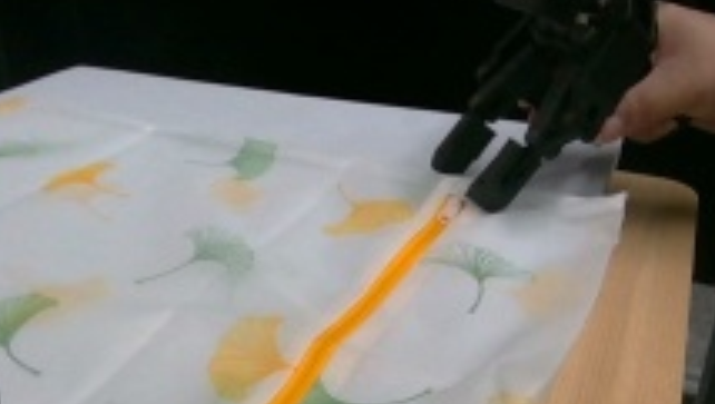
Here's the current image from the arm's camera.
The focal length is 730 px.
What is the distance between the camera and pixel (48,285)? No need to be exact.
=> 34 centimeters
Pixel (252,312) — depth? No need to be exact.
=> 33 centimeters
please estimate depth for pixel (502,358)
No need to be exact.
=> 31 centimeters
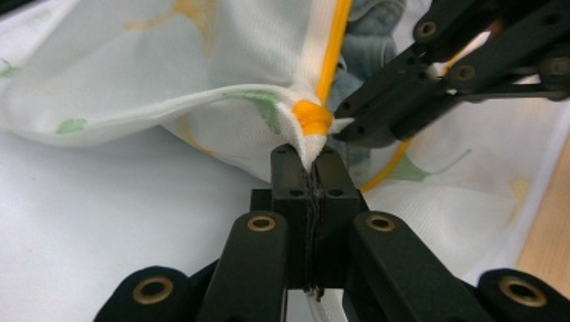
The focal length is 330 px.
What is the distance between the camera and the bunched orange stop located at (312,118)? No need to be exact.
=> 11 centimeters
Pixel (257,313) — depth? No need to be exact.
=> 5 centimeters
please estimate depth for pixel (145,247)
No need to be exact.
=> 20 centimeters
